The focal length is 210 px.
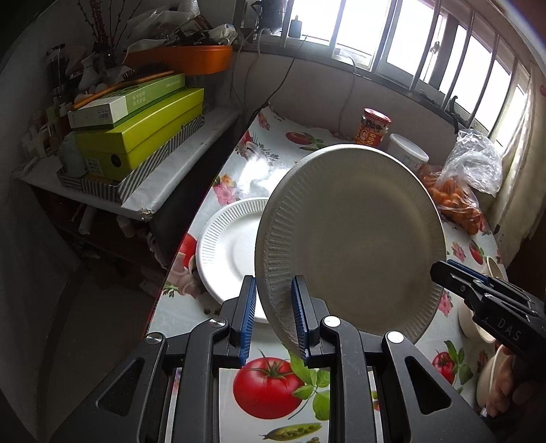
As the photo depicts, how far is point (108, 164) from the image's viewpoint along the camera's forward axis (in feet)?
0.873

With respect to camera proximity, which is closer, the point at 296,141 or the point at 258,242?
the point at 258,242

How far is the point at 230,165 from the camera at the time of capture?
32.2 cm

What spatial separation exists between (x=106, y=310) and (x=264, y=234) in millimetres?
968

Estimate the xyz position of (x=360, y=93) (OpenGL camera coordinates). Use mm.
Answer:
(268, 406, -493)

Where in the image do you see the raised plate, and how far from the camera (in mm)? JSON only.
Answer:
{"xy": [355, 245], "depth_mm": 145}

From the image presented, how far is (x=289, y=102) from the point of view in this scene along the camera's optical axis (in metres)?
0.551

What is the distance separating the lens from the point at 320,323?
79 millimetres

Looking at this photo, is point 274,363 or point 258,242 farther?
point 274,363

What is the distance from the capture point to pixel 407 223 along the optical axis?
154 millimetres

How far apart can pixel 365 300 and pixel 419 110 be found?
68.1cm

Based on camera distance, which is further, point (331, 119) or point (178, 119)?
point (331, 119)

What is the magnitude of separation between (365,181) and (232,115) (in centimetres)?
53.8

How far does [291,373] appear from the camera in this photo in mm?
170

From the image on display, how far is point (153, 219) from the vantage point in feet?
1.046

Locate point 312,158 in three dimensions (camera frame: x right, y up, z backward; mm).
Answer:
(28, 48, -136)

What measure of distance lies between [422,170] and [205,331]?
661 mm

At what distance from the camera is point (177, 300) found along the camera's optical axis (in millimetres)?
196
